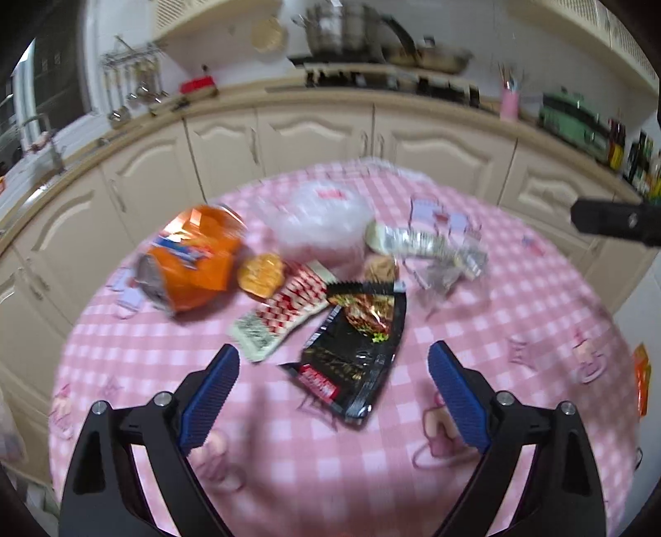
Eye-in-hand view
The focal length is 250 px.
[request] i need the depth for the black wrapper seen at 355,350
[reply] Approx. 141 mm.
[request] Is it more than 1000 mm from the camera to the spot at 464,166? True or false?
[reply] False.
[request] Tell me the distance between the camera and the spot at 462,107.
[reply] Approx. 509 mm.
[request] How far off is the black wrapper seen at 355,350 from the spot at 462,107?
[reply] Approx. 706 mm.
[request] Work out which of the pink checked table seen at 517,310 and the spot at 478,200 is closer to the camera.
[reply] The pink checked table seen at 517,310.
